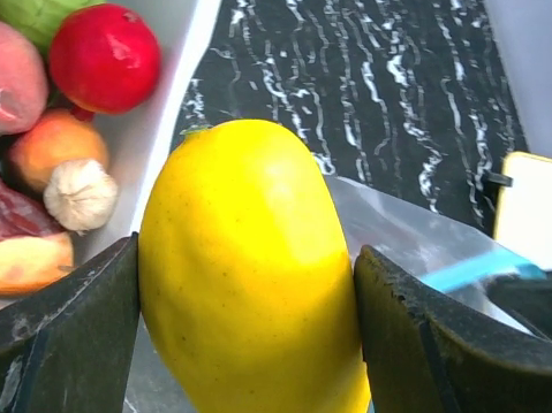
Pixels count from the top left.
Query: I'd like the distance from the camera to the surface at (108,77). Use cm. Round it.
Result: 31 centimetres from the camera.
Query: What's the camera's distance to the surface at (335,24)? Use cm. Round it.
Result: The camera is 60 centimetres from the surface at (335,24).
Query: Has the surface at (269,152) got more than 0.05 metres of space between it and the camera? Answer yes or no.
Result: yes
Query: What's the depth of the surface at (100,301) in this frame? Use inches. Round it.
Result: 4 inches.
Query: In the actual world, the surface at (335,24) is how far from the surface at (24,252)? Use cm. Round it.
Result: It's about 45 centimetres.
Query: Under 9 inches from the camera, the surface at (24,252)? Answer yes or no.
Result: no
